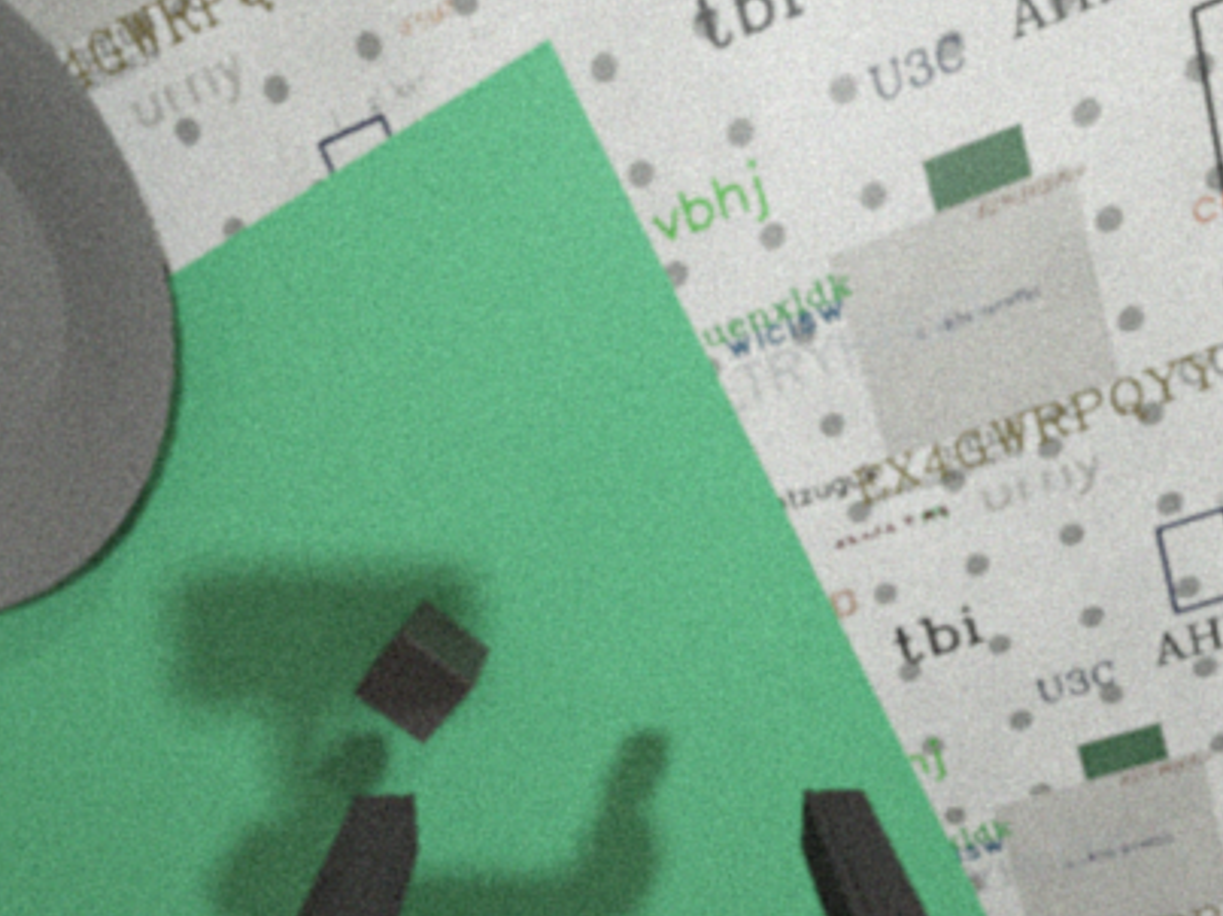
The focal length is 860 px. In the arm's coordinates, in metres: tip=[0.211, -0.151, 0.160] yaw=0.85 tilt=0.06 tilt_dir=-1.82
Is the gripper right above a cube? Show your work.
Cube: pixel (423, 671)
Spot straight below the gripper: (625, 569)
Offset right in the image ≈ -0.065 m
Offset up in the image ≈ -0.023 m
Image right, in the arm's axes = (cos(yaw), sin(yaw)) = (cos(0.85), sin(0.85)) = (0.660, 0.751)
Image up, in the arm's axes = (-sin(yaw), cos(yaw)) = (-0.751, 0.660)
Move = offset right · image right + offset up · image up = -0.065 · (0.660, 0.751) + (-0.023) · (-0.751, 0.660) = (-0.026, -0.064) m
Target = tip + move = (0.211, -0.151) + (-0.026, -0.064) = (0.185, -0.215) m
Length of the move = √((-0.026)² + (-0.064)²) = 0.069 m
Lined up (within 0.02 m)? 0.069 ≥ 0.02, so no
